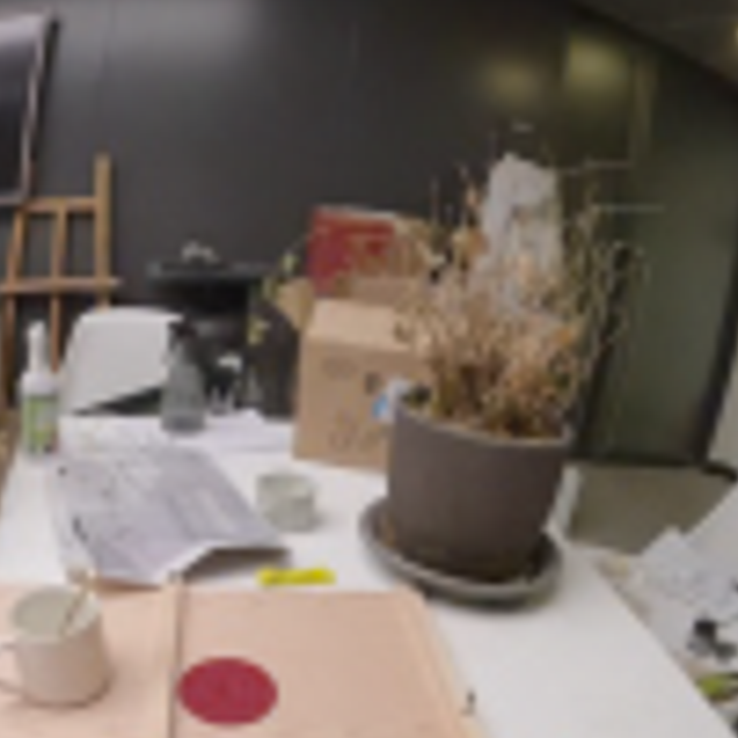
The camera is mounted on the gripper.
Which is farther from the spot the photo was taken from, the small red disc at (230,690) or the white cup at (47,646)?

The small red disc

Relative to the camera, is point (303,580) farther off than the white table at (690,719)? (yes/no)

Yes

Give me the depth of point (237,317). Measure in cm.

About 242.9 cm

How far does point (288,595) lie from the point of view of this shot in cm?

About 68.3 cm

